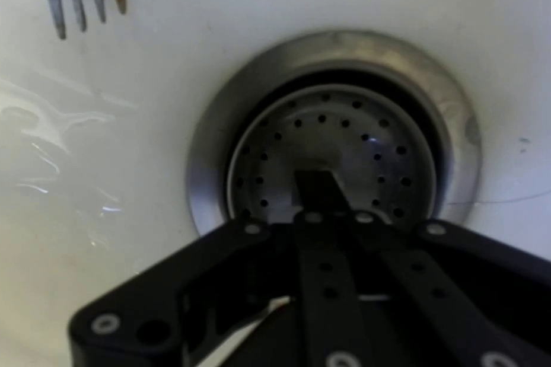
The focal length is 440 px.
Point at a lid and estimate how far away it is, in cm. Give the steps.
Pixel: (347, 153)
Opposite edges: (232, 153), (430, 154)
Size in pixels = sqrt((430 - 232)**2 + (154 - 153)**2) = 198 px
True size ~ 7.4 cm
Distance = focal length * true size / size in pixels = 440 * 7.4 / 198 = 16.4 cm
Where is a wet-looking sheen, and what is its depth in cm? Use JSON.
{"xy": [18, 112], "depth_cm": 15.4}
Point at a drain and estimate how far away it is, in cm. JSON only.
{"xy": [341, 47], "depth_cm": 15.0}
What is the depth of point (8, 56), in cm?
14.8
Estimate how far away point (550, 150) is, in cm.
16.0
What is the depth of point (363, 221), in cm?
12.6
